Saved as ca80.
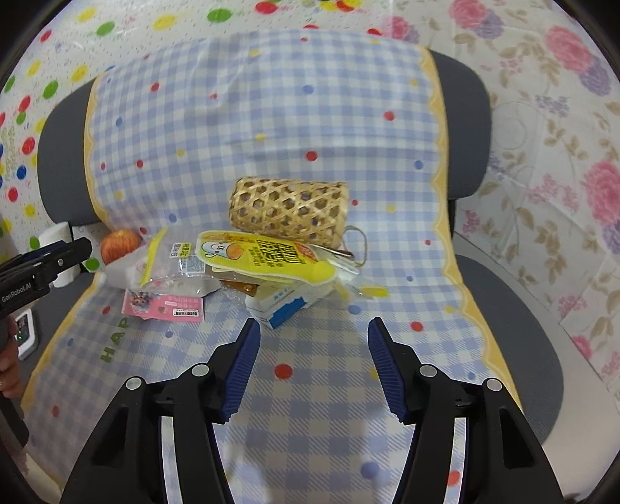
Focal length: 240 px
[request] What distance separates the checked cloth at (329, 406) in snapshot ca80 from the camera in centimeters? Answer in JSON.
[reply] {"estimate_cm": 16.8}
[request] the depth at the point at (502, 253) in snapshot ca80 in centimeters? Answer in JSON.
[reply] {"estimate_cm": 40.5}
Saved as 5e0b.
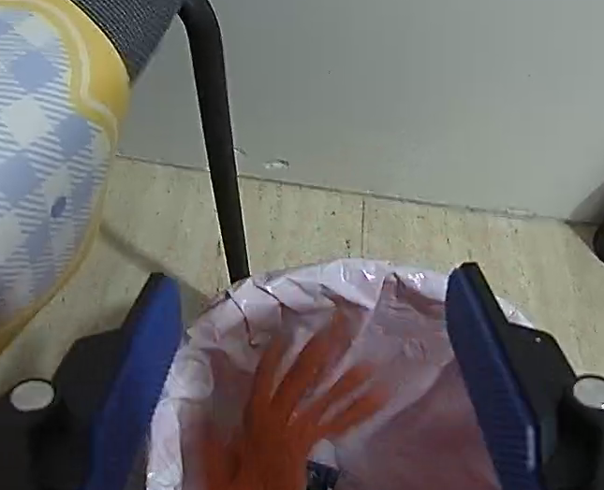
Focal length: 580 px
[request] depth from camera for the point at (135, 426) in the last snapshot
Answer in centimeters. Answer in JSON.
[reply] {"estimate_cm": 9.2}
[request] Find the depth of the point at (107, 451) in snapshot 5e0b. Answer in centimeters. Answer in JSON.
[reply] {"estimate_cm": 7.9}
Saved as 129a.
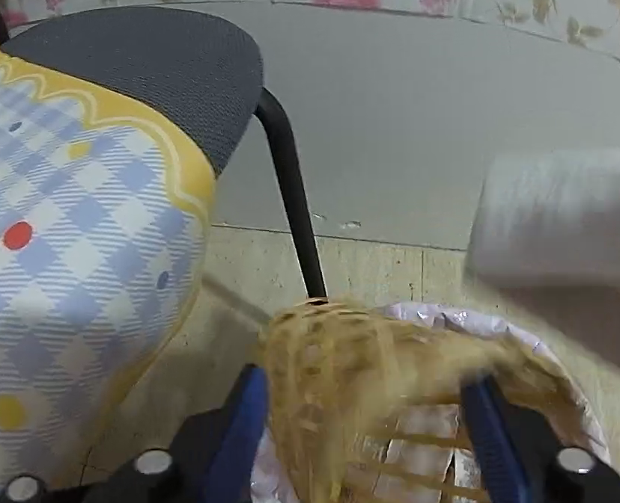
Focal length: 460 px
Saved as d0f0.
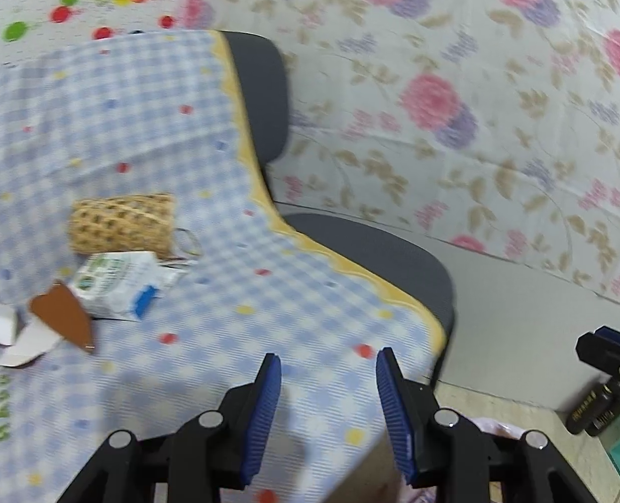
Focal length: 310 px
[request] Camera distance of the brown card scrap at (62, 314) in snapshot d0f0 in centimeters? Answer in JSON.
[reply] {"estimate_cm": 24.7}
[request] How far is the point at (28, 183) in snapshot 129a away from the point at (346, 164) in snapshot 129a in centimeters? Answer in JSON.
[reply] {"estimate_cm": 51.9}
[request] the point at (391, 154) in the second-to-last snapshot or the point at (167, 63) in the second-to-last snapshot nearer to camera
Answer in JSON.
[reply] {"estimate": "point at (167, 63) in the second-to-last snapshot"}
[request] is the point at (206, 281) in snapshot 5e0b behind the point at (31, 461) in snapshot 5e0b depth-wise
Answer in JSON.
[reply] {"estimate": true}
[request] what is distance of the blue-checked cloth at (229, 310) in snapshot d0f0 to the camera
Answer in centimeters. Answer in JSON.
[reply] {"estimate_cm": 30.3}
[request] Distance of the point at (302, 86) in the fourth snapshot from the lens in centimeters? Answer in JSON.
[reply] {"estimate_cm": 59.9}
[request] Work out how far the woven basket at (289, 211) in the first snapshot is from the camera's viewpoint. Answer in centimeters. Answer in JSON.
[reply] {"estimate_cm": 25.6}
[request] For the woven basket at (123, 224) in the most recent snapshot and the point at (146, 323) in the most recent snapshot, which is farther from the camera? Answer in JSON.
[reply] {"estimate": "woven basket at (123, 224) in the most recent snapshot"}
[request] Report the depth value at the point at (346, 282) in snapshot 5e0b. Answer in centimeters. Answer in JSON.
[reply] {"estimate_cm": 38.5}
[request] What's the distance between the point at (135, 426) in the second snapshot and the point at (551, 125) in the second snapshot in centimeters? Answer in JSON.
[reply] {"estimate_cm": 70.0}
